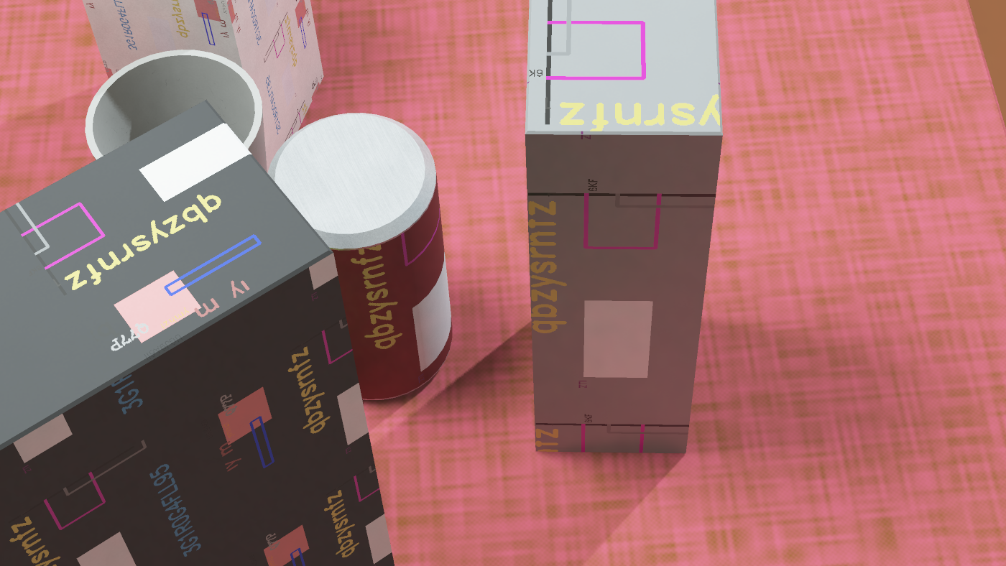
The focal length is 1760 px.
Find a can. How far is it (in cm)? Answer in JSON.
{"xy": [376, 241], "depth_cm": 66.2}
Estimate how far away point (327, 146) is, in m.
0.684
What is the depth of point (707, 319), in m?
0.779
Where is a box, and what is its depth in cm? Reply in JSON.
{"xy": [619, 216], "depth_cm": 60.1}
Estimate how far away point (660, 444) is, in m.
0.735
